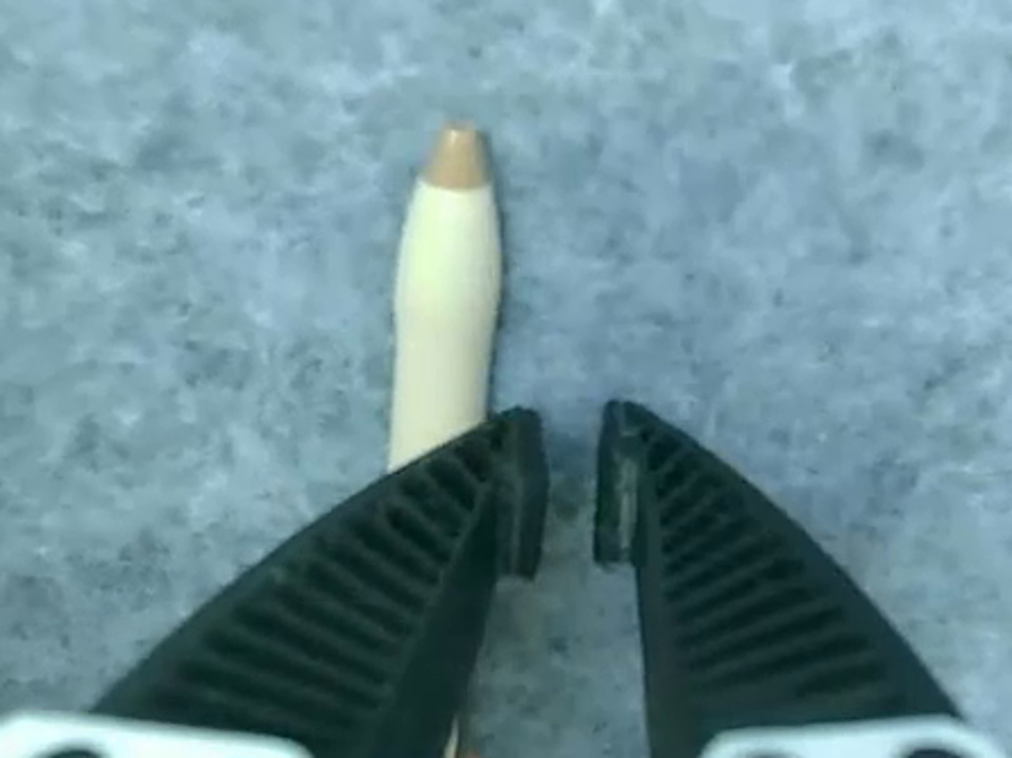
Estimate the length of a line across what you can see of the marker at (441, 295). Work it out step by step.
Physical span ≈ 1.1 cm
Edges: (395, 294), (497, 298)
Apparent span = √((497 − 395)² + (298 − 294)²) = 102 px
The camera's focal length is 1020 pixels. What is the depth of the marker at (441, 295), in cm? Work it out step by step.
Distance = focal length × physical span / apparent span = 1020 × 1.1 / 102 = 11.0 cm
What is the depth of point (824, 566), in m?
0.10
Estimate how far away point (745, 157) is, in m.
0.11
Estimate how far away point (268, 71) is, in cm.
10.1
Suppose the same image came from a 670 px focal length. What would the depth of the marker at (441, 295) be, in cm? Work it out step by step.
Distance = focal length × physical span / apparent span = 670 × 1.1 / 102 = 7.2 cm
